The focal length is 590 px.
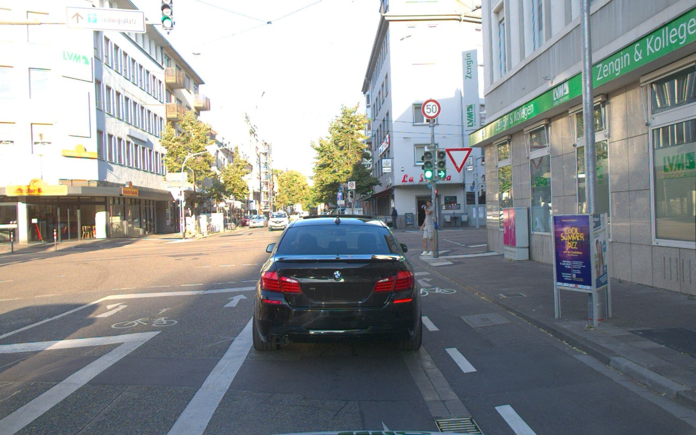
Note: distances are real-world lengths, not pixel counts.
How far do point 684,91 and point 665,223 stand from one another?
2.05m

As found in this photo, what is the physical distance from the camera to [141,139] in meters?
45.2

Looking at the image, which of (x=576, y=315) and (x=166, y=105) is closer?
(x=576, y=315)

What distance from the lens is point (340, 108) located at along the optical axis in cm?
4970

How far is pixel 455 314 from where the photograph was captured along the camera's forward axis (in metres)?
8.62

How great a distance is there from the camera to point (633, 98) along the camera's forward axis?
996 cm

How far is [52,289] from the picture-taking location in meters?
12.7

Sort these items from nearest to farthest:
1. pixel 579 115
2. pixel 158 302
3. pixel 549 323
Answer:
pixel 549 323 → pixel 158 302 → pixel 579 115

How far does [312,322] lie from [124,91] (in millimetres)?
40836

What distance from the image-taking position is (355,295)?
19.1ft

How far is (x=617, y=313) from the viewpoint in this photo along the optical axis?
7483mm

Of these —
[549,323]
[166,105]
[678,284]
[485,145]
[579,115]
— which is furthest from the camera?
[166,105]

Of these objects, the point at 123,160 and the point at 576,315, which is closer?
the point at 576,315

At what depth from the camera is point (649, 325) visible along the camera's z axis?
6.67 meters

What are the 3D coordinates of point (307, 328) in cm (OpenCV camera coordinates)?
(-44, 106, 567)

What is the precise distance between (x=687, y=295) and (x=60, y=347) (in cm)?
839

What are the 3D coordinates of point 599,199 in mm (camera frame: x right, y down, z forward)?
(2949, -159, 7037)

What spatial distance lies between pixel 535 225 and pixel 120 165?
109ft

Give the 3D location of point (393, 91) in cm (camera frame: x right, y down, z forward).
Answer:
(317, -934, 4686)

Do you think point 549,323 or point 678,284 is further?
point 678,284

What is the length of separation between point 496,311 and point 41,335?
6.20m

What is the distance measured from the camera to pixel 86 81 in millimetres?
35599

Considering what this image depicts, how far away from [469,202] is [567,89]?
1436 inches
